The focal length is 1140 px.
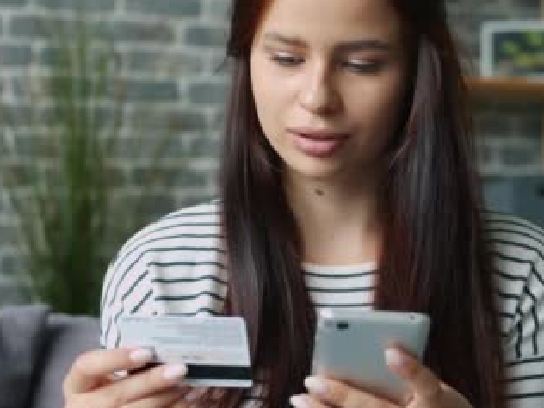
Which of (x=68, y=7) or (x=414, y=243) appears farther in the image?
(x=68, y=7)

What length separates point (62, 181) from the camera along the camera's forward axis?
320cm

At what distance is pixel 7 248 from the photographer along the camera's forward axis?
336cm

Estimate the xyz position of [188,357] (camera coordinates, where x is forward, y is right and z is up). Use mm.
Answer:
(1061, -77, -141)

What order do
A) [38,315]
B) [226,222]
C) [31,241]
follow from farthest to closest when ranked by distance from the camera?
1. [31,241]
2. [38,315]
3. [226,222]

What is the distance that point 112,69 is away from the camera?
3425mm

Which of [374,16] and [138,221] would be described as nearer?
[374,16]

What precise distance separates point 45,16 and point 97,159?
51 cm

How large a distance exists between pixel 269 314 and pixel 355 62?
0.30 metres

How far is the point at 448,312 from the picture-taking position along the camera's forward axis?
4.19 feet

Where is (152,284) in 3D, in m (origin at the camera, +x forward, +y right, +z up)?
(1.29, -0.13, -0.09)

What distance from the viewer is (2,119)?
3333 mm

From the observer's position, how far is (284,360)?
49.5 inches

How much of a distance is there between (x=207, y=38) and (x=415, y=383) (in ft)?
8.67

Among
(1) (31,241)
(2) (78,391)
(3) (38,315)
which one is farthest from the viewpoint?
(1) (31,241)

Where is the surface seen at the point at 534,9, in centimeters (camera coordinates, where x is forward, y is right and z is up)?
(386, 90, 66)

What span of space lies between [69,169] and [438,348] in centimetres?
200

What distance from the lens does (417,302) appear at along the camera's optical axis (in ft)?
4.18

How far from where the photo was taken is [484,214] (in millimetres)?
1351

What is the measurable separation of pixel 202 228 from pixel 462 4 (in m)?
2.61

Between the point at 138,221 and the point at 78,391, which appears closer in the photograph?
the point at 78,391

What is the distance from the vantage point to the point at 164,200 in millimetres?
3471

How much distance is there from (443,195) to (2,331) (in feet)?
2.83
